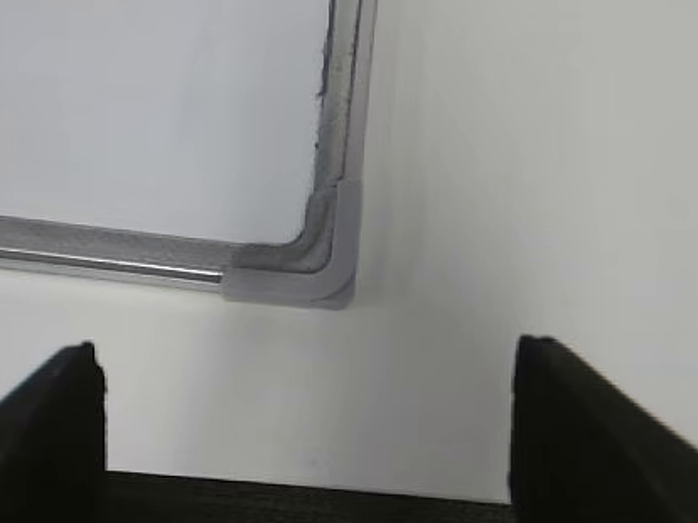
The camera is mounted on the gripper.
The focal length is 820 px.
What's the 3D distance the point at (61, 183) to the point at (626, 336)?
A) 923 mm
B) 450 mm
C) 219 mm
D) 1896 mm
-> C)
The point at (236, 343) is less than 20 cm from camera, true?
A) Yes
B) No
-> B)
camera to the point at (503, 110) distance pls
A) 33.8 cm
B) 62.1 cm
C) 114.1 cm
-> A)
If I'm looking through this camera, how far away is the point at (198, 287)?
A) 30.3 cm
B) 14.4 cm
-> A)
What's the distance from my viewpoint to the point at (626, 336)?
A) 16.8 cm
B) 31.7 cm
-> B)
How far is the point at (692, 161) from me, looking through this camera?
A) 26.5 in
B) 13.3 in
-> B)
